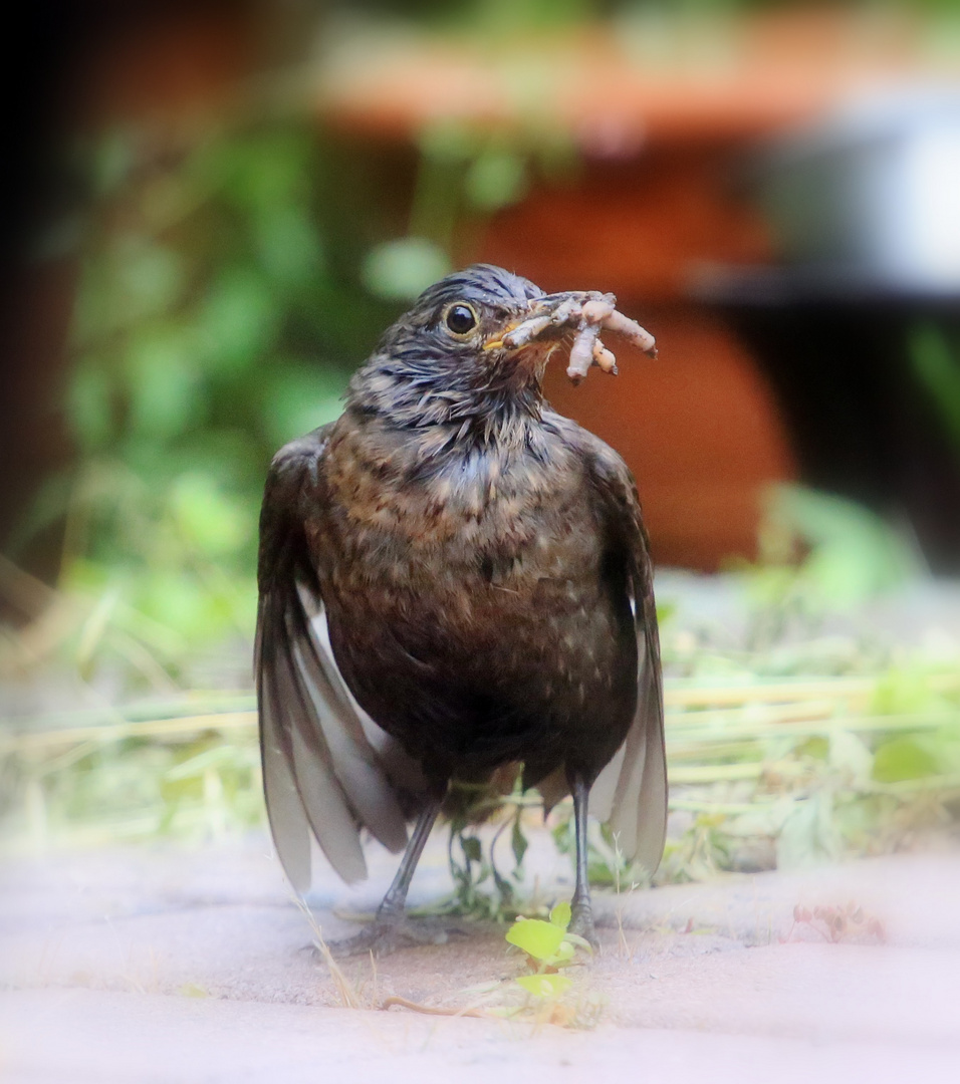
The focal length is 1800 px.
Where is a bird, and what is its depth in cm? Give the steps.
Position in the image: (456, 605)
Endpoints: (413, 940), (467, 269)
Apparent size = √((467 - 413)² + (940 - 269)²) = 673 px
Physical size ≈ 16.5 cm
Depth = focal length × physical size / apparent size = 1800 × 16.5 / 673 = 44.1 cm
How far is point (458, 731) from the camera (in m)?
0.445
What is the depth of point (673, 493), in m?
0.454
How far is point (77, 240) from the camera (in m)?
0.556
